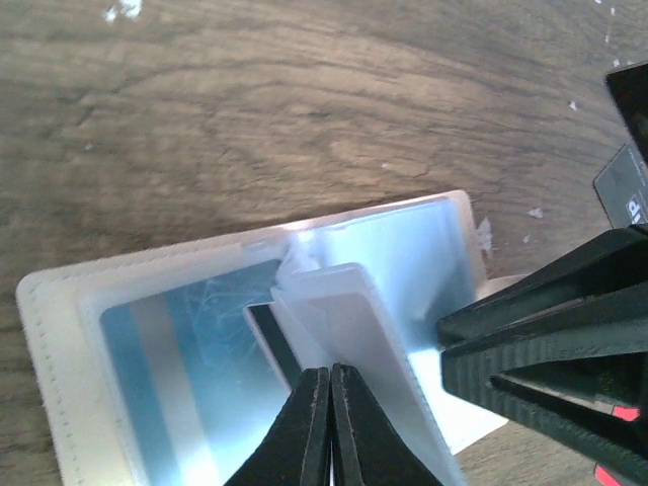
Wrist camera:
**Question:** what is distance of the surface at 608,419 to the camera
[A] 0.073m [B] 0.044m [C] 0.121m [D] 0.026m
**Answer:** C

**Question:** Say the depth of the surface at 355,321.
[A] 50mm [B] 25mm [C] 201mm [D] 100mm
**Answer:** D

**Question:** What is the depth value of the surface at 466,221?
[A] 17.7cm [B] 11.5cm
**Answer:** A

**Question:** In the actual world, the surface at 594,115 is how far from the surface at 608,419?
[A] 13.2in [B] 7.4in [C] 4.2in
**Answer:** B

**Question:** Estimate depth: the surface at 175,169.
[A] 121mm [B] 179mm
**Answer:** A

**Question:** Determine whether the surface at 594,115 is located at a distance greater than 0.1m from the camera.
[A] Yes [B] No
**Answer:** A

